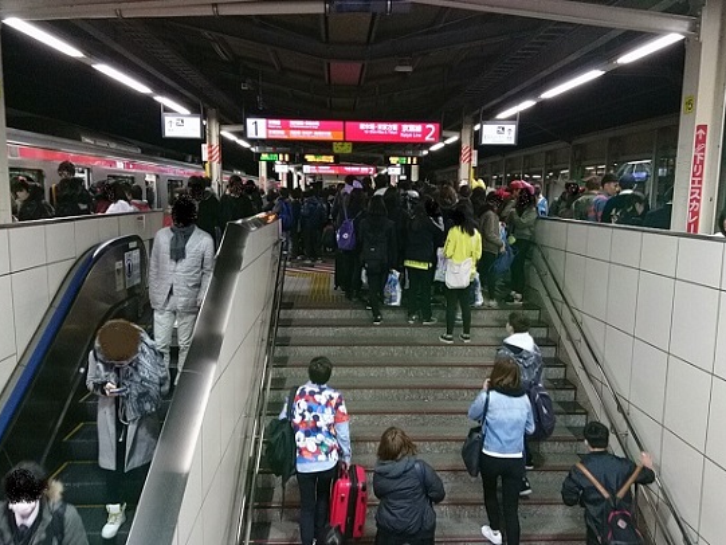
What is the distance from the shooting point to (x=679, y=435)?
3466 millimetres

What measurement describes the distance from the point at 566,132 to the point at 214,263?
52.9 ft

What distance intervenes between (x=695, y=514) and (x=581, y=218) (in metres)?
3.75

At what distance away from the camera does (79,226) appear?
4.14m

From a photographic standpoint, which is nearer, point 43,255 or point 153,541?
point 153,541

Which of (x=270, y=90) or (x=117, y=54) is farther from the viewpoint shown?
(x=270, y=90)

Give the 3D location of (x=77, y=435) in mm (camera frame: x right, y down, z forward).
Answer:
(-1955, 1114, 3607)

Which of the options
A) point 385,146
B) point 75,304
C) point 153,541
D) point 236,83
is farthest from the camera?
point 385,146

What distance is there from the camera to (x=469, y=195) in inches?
268

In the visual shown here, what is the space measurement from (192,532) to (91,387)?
0.95 metres

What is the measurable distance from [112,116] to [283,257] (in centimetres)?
1411

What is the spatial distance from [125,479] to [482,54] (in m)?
8.60

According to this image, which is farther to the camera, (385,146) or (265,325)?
(385,146)

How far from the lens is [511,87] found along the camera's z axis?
9.04m

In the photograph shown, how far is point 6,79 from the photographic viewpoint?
1179 centimetres

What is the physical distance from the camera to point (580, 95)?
1327cm

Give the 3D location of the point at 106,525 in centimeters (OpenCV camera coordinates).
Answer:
(-149, 147, 308)

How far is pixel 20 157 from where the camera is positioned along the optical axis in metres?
6.91

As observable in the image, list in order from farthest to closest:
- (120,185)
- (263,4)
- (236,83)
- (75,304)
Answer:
1. (236,83)
2. (120,185)
3. (263,4)
4. (75,304)

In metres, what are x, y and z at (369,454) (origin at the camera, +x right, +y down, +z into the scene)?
(0.05, 1.50, 4.50)

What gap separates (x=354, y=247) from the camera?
6199mm

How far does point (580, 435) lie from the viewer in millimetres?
4784

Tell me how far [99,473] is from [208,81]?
7945 millimetres
